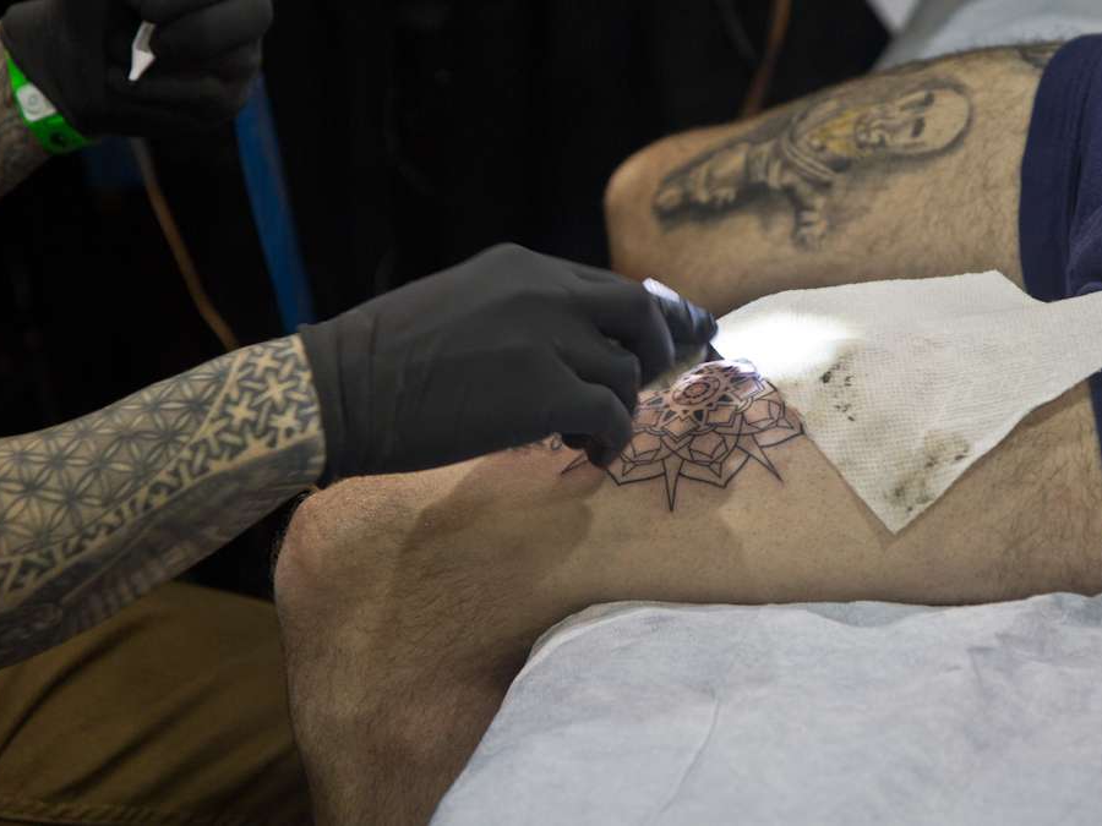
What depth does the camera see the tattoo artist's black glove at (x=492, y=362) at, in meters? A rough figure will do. 0.63 meters
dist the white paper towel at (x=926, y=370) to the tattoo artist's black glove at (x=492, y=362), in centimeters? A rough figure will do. 19 centimeters
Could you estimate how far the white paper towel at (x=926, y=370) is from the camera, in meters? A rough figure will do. 0.67 meters
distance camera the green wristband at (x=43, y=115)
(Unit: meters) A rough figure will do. 0.83 meters
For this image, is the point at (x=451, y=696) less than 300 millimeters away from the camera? no
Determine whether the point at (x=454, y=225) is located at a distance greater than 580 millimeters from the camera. yes
